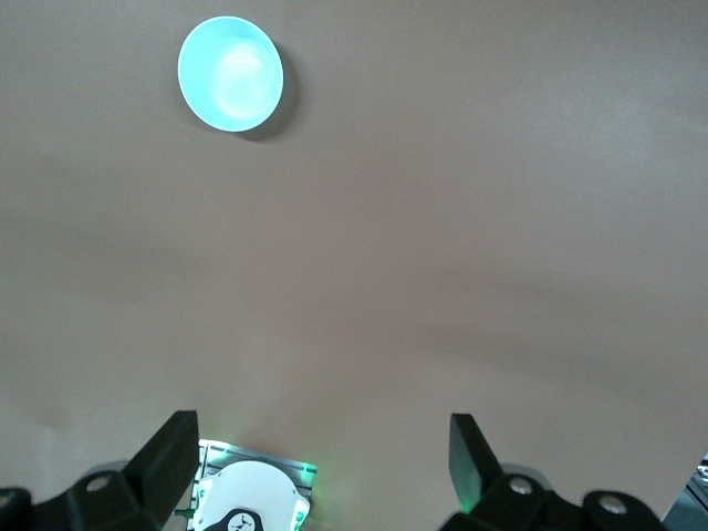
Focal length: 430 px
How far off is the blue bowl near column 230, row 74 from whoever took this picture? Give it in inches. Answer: 20.3
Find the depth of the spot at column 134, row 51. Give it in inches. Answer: 20.3
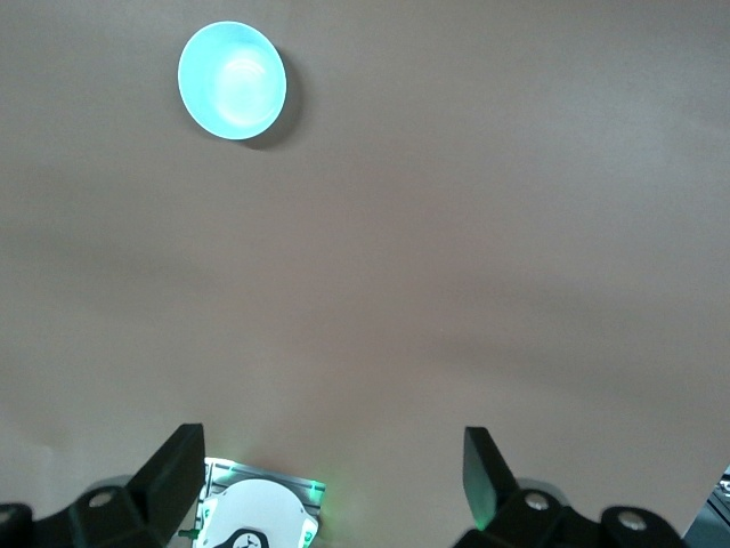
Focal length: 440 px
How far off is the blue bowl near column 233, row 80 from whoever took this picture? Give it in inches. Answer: 20.3
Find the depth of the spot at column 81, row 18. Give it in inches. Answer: 19.9
